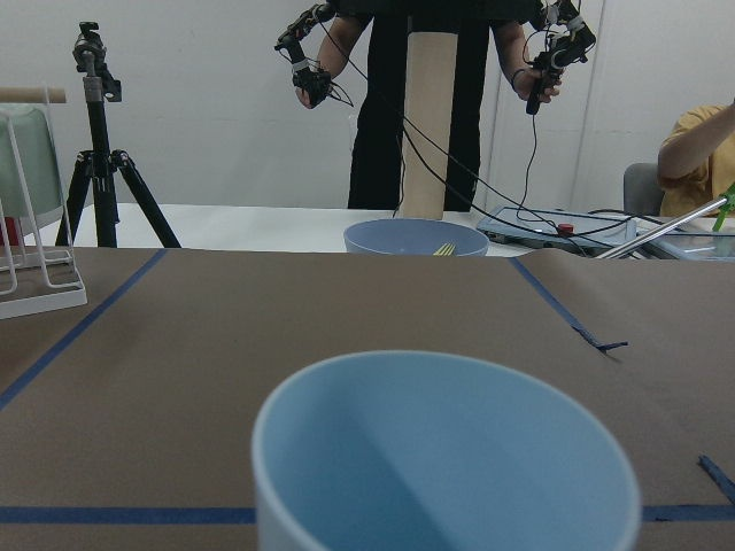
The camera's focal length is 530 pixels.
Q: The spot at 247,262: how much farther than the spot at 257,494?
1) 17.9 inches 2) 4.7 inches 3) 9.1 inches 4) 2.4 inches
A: 1)
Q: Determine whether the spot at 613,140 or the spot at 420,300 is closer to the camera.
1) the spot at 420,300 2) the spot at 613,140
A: 1)
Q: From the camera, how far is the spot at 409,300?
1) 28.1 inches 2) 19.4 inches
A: 2)
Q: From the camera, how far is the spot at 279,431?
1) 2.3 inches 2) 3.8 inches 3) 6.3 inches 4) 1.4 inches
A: 3)
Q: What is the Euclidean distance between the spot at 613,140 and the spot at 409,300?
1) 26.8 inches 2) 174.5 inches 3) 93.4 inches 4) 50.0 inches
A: 3)
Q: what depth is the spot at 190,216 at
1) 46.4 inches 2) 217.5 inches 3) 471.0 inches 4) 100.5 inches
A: 1)
